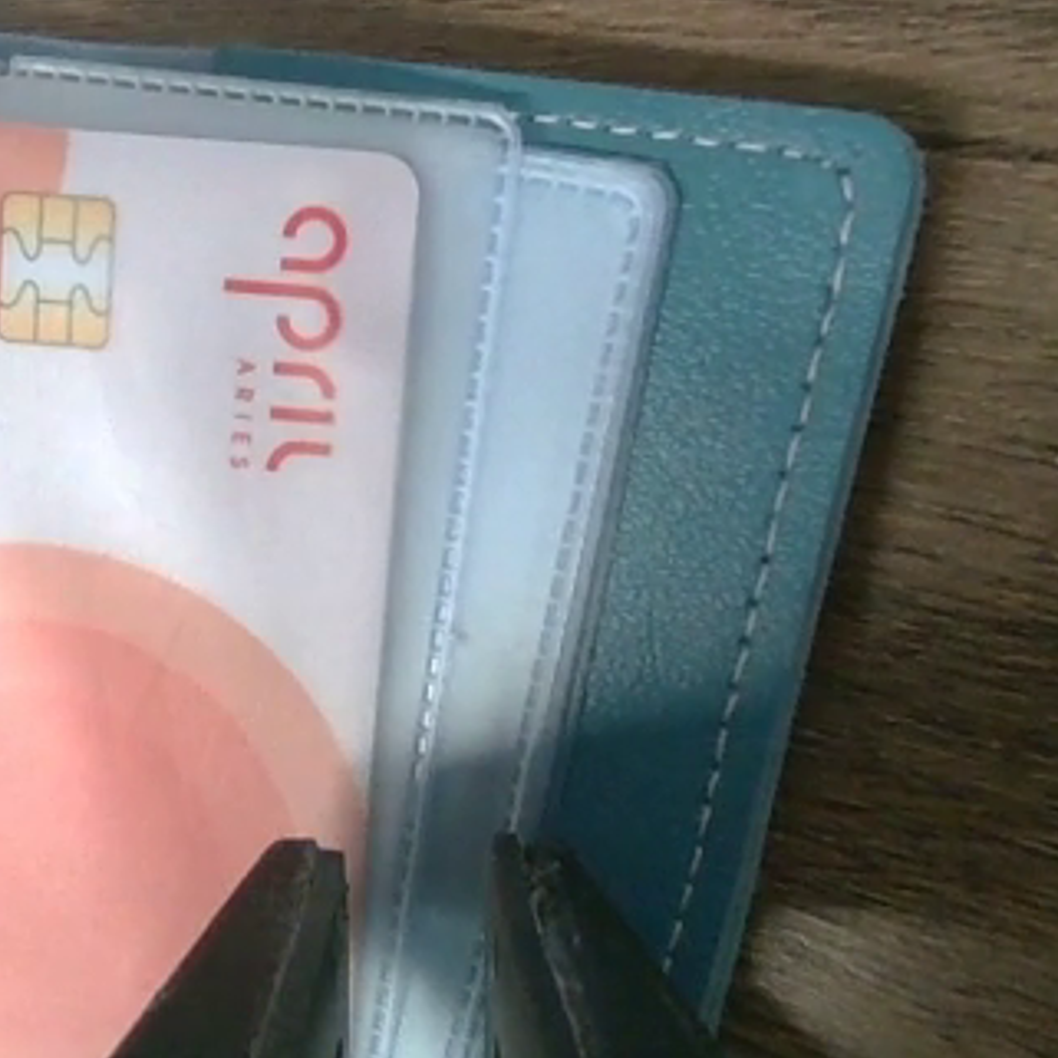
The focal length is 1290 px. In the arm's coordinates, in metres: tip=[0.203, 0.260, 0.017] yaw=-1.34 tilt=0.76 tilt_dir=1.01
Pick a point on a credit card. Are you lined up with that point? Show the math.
Credit card: pixel (51, 393)
Where the gripper would land if lowered straight down: (432, 917)
Error right in the picture ≈ -0.023 m
Error up in the picture ≈ 0.039 m
Picture right, in the arm's axes = (cos(yaw), sin(yaw)) = (cos(-1.34), sin(-1.34)) = (0.229, -0.973)
Picture up, in the arm's axes = (-sin(yaw), cos(yaw)) = (0.973, 0.229)
Move = error right * picture right + error up * picture up = -0.023 * (0.229, -0.973) + 0.039 * (0.973, 0.229) = (0.033, 0.031) m
New position = tip + move = (0.203, 0.260) + (0.033, 0.031) = (0.236, 0.291) m
Distance to move = sqrt(0.033^2 + 0.031^2) = 0.045 m
Lined up (within 0.02 m)? 0.045 >= 0.02, so no
